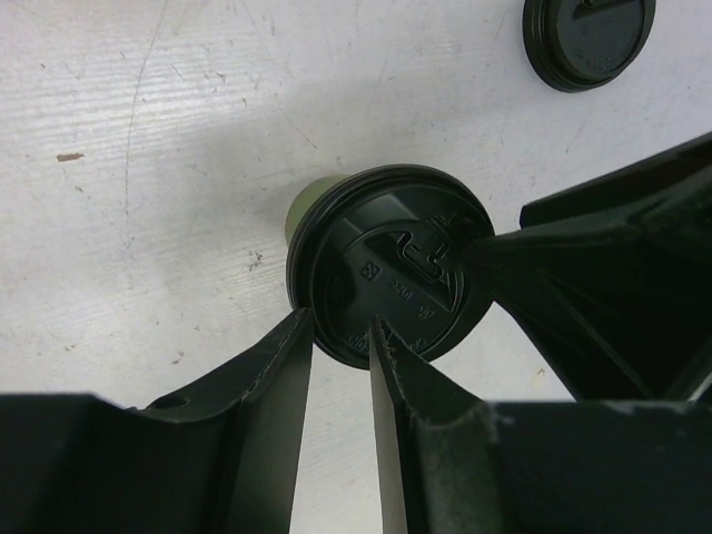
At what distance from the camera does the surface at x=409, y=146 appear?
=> 28.3 cm
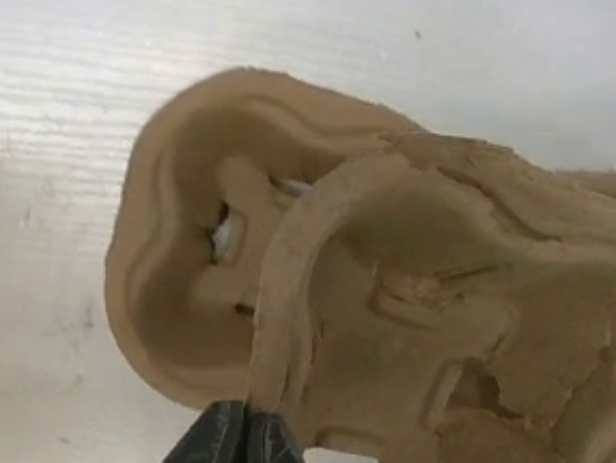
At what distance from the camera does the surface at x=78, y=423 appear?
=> 31.1 cm
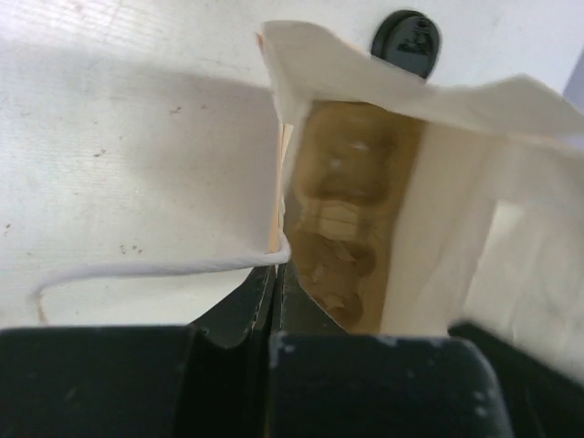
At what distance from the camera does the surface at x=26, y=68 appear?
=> 27.4 cm
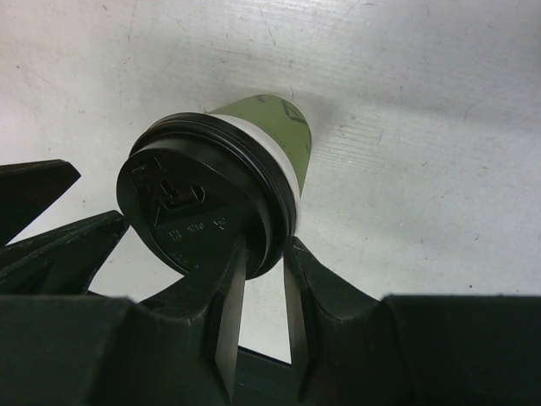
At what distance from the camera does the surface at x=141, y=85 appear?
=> 26.9 cm
